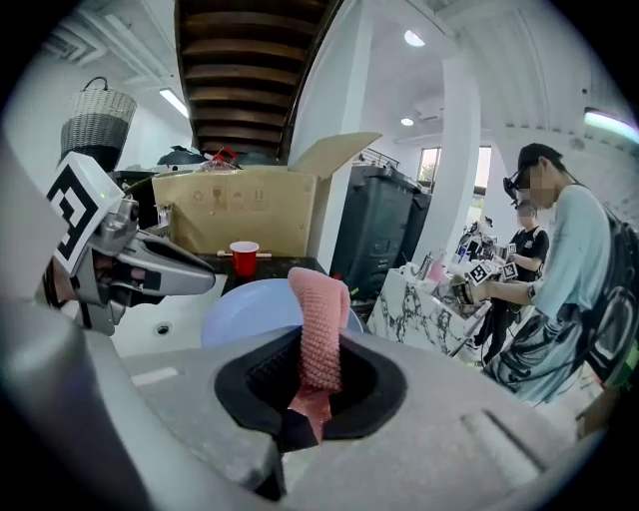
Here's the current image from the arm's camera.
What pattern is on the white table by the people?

Black-and-white marbling

How far away does the spot at pixel (221, 138) sit from the point where this was shot? In meters, please.

1.645 meters

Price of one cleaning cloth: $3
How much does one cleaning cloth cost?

One cleaning cloth costs $3.

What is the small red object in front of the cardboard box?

A red cup

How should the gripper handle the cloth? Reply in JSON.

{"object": "cloth", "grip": "gentle but secure pinch", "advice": "lift slowly and keep the loose end from snagging"}

Next: the pink cloth at pixel (319, 321) or the spot at pixel (239, 188), which is closer to the camera?

the pink cloth at pixel (319, 321)

